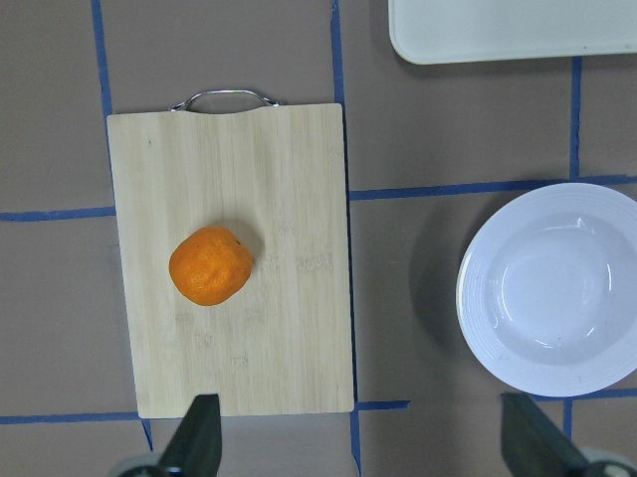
Can you tell how far the spot at pixel [184, 129] is from the camera, in cm? Number only.
Answer:
46.3
depth from camera for the spot at pixel [521, 122]
(Unit: cm) Number only.
Answer:
47.5
From the camera, how far is the spot at pixel [245, 131], in cm? Number only.
Answer:
46.3
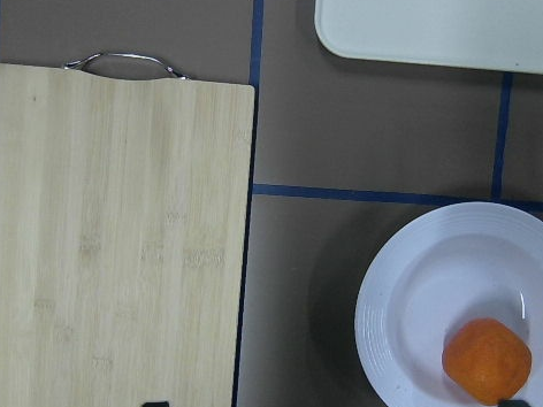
Can you tell how far the spot at pixel [528, 251] is from the camera, in cm? Number only.
Answer:
48.9
depth from camera for the spot at pixel [469, 192]
(Unit: cm) Number only.
Answer:
51.4
From the camera, how far is the spot at pixel [125, 4], in cm? Number only.
Answer:
49.9
